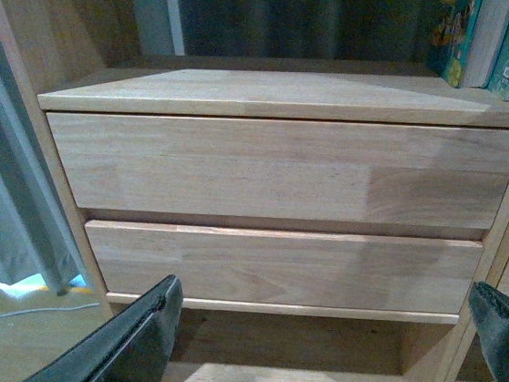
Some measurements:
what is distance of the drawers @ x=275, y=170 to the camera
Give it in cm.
approximately 43.5 centimetres

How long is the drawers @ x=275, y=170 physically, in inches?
approximately 21.4 inches

